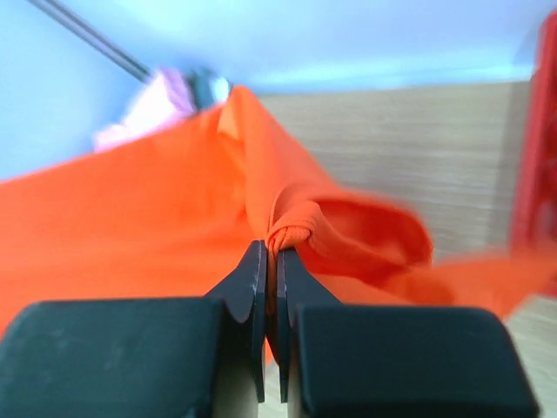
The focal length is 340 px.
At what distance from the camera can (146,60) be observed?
2.434ft

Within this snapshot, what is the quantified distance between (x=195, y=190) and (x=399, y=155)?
34.7cm

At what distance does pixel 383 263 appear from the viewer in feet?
0.588

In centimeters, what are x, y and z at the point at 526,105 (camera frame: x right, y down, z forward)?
(31.4, -13.1, 42.8)

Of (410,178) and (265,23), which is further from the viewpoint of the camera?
(265,23)

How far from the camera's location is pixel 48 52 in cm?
64.4

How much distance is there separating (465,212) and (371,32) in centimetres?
27.6

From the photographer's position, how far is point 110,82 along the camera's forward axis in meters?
0.748

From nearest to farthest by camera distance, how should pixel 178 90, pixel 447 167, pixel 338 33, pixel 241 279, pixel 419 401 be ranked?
1. pixel 419 401
2. pixel 241 279
3. pixel 447 167
4. pixel 338 33
5. pixel 178 90

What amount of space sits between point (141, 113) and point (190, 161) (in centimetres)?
53.1

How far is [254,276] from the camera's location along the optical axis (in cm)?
10.0

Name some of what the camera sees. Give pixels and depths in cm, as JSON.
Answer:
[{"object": "rolled hem", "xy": [296, 233], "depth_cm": 12.6}]

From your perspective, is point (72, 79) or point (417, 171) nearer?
point (417, 171)

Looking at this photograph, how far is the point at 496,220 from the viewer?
39.8 cm

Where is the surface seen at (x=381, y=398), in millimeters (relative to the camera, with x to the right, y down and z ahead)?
(9, 16, 29)

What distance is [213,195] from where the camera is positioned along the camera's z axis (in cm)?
24.3

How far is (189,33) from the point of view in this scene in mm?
604

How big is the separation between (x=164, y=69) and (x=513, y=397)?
2.636 feet
